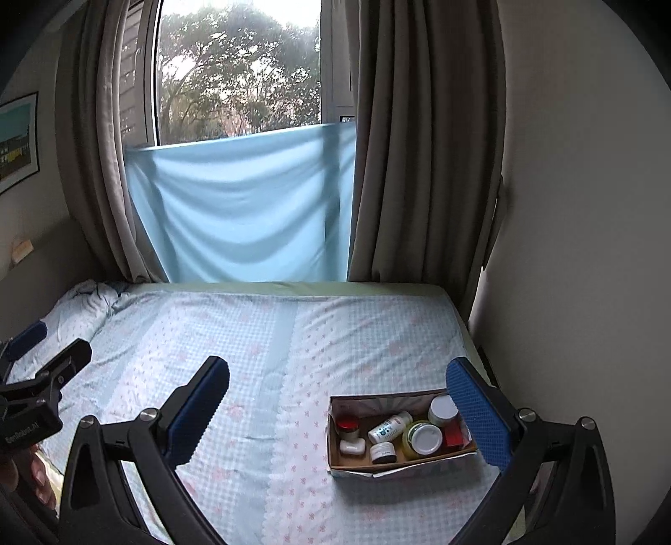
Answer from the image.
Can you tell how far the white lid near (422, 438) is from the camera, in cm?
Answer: Around 45.1 centimeters.
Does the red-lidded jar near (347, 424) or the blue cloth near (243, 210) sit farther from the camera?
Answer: The blue cloth is the more distant one.
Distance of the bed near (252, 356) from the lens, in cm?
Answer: Roughly 74.6 centimeters.
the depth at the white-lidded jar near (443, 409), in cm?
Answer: I'd estimate 49.5 centimeters.
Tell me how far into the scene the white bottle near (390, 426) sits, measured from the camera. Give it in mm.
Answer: 510 millimeters.
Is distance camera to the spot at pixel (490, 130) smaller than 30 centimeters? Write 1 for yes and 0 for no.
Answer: 0
